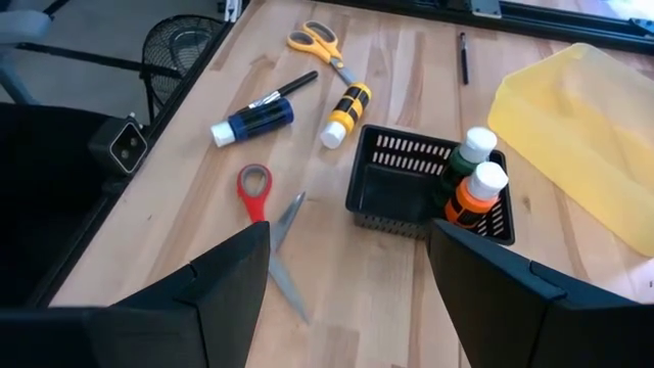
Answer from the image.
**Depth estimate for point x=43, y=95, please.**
approx. 1.612 m

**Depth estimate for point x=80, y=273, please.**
approx. 0.307 m

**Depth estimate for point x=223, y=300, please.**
approx. 0.069 m

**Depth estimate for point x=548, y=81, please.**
approx. 0.481 m

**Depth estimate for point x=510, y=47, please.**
approx. 0.562 m

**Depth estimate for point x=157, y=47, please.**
approx. 1.125 m

